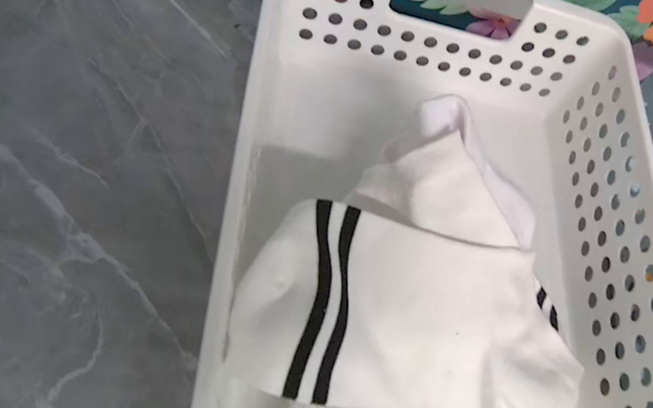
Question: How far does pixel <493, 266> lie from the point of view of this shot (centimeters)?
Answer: The estimated depth of pixel <493, 266> from the camera is 25.3 centimeters.

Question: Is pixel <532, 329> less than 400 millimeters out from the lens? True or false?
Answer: true

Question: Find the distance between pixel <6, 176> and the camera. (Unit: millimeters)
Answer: From where the picture was taken, pixel <6, 176> is about 294 millimeters away.

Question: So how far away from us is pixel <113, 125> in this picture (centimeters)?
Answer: The estimated depth of pixel <113, 125> from the camera is 31.3 centimeters.

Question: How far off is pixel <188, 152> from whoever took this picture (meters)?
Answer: The depth of pixel <188, 152> is 0.314 meters.

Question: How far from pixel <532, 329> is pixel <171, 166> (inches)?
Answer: The straight-line distance between pixel <171, 166> and pixel <532, 329> is 8.0 inches.

